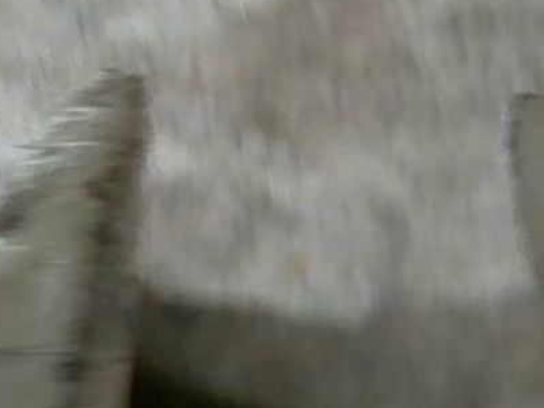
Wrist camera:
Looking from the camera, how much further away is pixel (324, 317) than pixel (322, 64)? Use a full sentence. From the camera, pixel (324, 317) is more distant than pixel (322, 64) by 8.6 cm.
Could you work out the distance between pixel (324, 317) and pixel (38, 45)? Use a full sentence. Between pixel (324, 317) and pixel (38, 45), the distance is 17.9 cm.
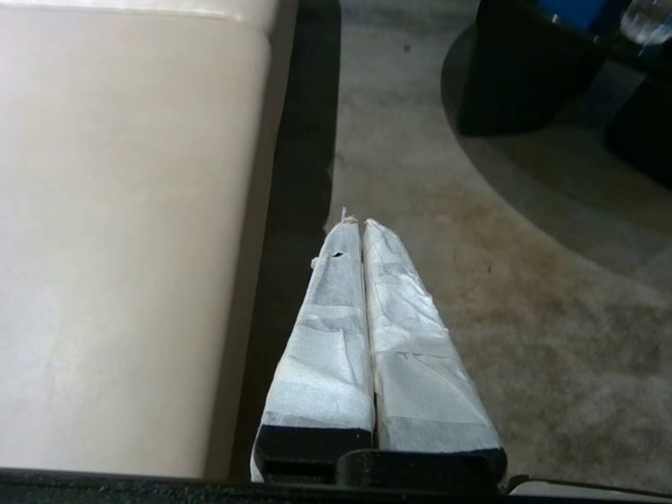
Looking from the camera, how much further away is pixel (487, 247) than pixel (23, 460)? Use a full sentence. From the camera, pixel (487, 247) is more distant than pixel (23, 460) by 66.5 cm.
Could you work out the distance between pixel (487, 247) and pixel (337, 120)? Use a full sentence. Between pixel (487, 247) and pixel (337, 120), the distance is 46.2 cm.
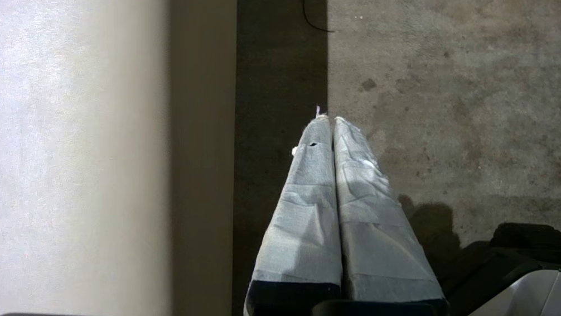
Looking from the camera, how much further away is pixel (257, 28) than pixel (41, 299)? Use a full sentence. From the camera, pixel (257, 28) is more distant than pixel (41, 299) by 41.8 cm.
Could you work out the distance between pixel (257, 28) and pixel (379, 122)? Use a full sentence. Between pixel (257, 28) and pixel (379, 122), the distance is 25.9 cm.
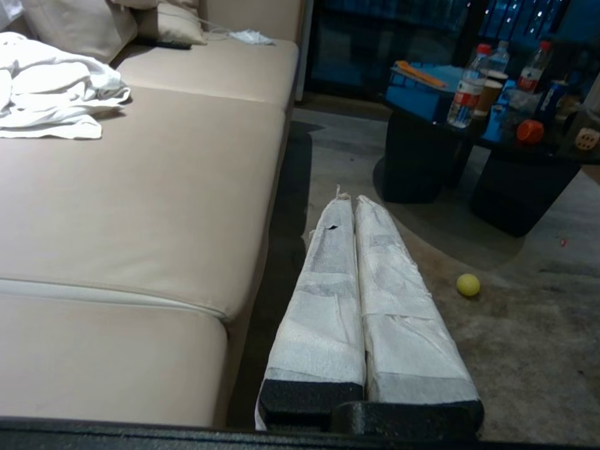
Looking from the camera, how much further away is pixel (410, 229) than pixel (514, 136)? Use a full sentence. From the camera, pixel (410, 229) is more distant than pixel (514, 136) by 32.4 cm.
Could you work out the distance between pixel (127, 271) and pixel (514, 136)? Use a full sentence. Between pixel (127, 271) and pixel (514, 136), the distance is 107.2 cm.
